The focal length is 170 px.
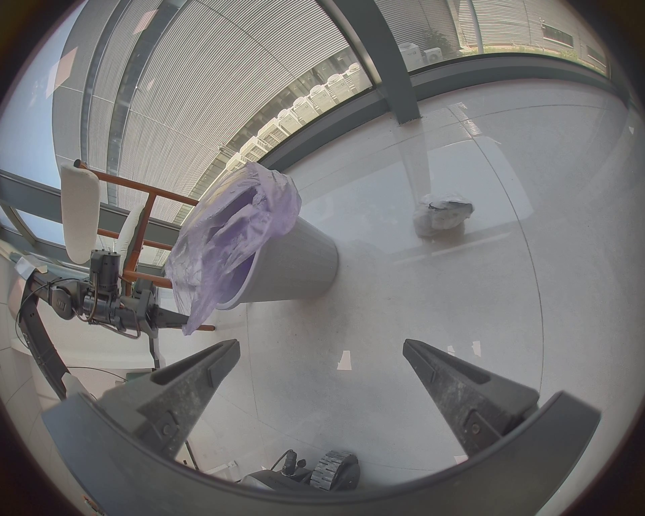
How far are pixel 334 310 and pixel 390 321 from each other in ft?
0.433

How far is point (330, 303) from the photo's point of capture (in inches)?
16.01

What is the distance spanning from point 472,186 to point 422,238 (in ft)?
0.513

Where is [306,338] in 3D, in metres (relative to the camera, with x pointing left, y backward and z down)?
(0.040, -0.424, 0.206)

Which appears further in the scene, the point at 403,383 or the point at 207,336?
the point at 207,336

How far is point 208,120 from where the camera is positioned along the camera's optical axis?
17.14 inches

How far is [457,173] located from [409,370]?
0.413 meters

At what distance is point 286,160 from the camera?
1.898ft

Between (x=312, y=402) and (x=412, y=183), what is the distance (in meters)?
0.588

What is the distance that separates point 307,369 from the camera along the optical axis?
40.2 centimetres

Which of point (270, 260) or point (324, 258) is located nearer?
point (270, 260)

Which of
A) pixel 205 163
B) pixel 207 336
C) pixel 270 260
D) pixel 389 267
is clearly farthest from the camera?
pixel 207 336

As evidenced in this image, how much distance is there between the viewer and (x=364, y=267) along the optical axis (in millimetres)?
378

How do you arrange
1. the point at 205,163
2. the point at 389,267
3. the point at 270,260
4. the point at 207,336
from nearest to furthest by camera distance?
the point at 270,260
the point at 389,267
the point at 205,163
the point at 207,336

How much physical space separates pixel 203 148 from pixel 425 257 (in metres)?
0.836

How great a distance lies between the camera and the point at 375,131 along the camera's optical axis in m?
0.421

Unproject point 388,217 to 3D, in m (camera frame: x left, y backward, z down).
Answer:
(-0.149, -0.366, -0.092)

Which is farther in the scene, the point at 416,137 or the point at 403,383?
the point at 416,137

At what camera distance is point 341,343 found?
369 mm

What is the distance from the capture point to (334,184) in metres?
0.470

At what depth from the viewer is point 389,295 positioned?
1.099ft

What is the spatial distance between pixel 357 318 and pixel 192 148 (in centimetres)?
84.0

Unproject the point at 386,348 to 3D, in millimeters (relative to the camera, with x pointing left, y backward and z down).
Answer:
(-129, -314, 181)
